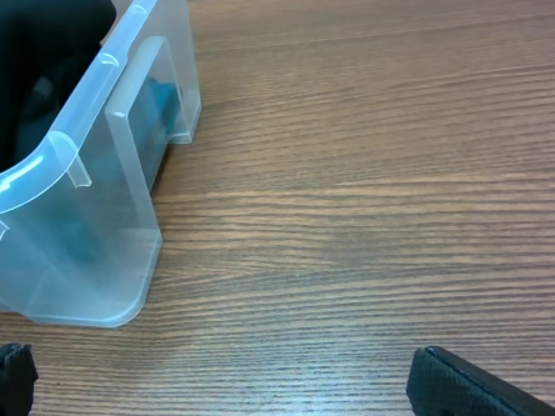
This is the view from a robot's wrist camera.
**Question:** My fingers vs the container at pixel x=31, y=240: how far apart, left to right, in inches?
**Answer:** I'd say 3.2 in to the left.

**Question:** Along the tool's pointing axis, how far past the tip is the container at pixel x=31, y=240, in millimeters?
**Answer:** 81 mm forward.

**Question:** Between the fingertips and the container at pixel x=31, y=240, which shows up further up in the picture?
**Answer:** The container at pixel x=31, y=240 is further up in the picture.

